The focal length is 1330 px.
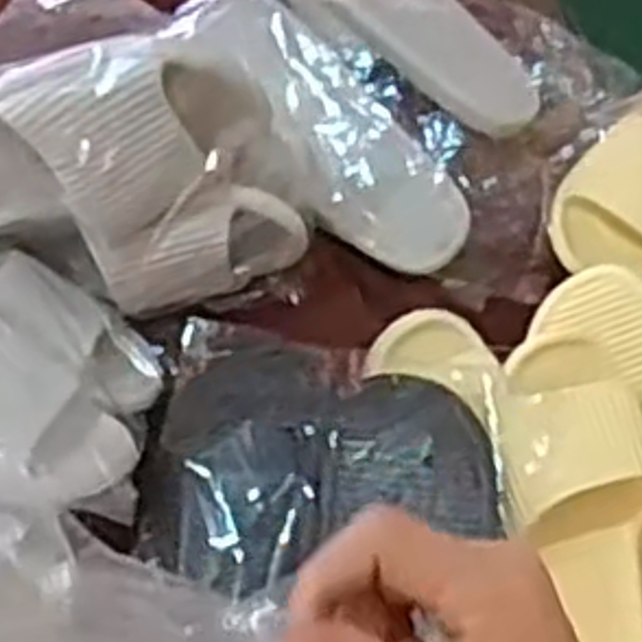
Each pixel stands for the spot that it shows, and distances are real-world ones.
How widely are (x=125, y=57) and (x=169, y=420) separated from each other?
250 mm

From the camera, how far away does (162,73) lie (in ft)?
2.83

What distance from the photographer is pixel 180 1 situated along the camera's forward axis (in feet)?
3.67

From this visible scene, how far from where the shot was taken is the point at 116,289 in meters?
0.96

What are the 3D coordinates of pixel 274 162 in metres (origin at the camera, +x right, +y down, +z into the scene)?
(-0.035, -0.120, 1.023)

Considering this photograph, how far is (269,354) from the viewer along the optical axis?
3.152ft

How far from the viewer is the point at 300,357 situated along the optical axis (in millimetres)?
946

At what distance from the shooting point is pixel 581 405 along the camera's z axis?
2.798 feet

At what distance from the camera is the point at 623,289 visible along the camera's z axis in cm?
93.4

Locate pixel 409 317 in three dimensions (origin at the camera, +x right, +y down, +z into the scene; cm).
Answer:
(6.7, -0.2, 100.9)

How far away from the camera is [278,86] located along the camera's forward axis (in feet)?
3.37

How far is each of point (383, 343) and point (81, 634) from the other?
30.0 centimetres

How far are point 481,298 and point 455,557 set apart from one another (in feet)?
2.21

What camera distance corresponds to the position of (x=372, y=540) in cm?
36.4

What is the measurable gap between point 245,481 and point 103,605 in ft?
0.40

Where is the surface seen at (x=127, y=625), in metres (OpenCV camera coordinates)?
(-0.121, 0.193, 0.843)
